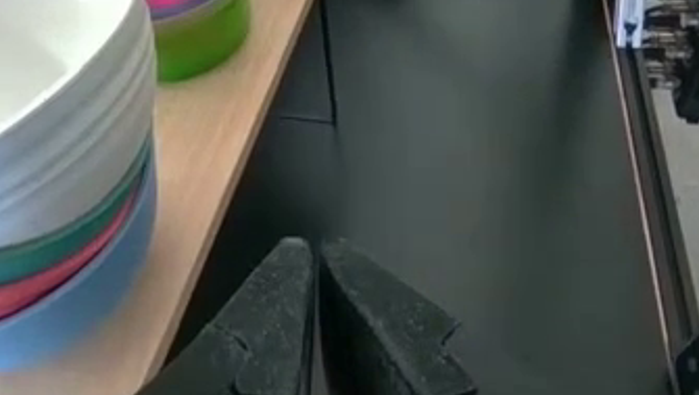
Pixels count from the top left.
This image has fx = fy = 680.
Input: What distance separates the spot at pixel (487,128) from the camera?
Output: That's 0.547 metres.
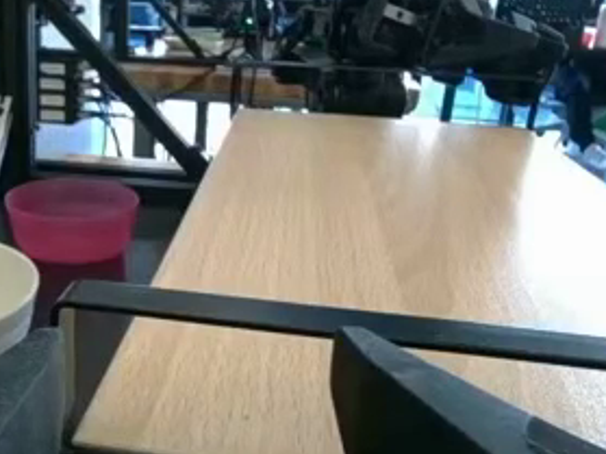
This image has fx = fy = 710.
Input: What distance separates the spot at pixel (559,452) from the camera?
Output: That's 0.076 metres.
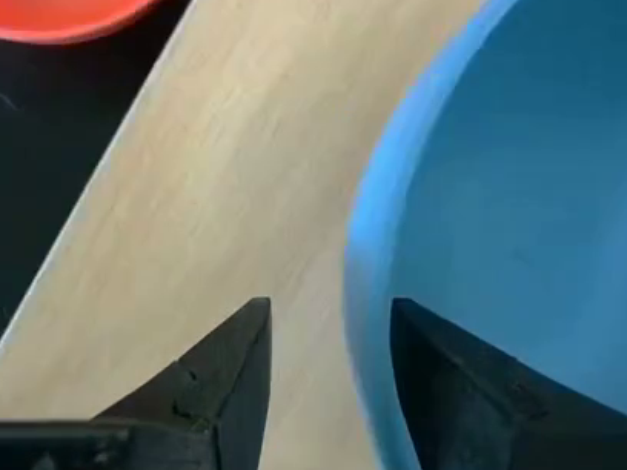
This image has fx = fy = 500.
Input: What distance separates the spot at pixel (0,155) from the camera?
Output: That's 0.244 metres.
